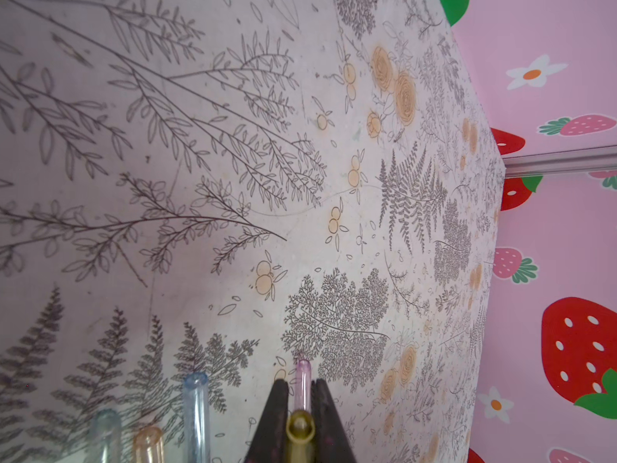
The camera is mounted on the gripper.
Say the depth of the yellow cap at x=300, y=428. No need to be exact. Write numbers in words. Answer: Seven centimetres.
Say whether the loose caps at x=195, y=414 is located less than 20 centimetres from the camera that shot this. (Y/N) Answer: Y.
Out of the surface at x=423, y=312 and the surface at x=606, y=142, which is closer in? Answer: The surface at x=423, y=312.
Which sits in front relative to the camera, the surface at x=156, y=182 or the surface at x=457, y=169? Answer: The surface at x=156, y=182.
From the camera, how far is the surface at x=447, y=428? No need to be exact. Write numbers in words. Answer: Thirty-eight centimetres.
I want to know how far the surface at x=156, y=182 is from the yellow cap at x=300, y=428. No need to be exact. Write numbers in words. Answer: Nine centimetres.
